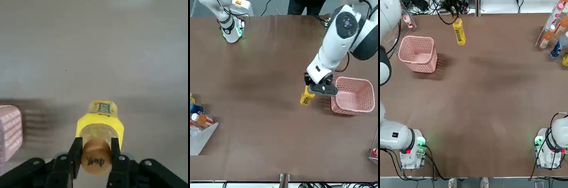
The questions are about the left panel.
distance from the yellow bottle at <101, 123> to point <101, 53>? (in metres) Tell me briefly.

Looks like 0.375 m.

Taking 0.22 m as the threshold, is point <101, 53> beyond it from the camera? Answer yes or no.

yes

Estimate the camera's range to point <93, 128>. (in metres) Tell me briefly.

Maybe 0.169 m.

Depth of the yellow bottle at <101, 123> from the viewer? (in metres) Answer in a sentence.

The depth is 0.179 m.

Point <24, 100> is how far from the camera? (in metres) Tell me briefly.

0.522 m from the camera.

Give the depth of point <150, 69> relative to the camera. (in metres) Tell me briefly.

0.515 m, roughly.

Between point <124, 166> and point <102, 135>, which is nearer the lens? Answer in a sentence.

Point <124, 166> sits closer.

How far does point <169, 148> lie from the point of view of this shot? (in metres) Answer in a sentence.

Point <169, 148> sits about 0.536 m away.

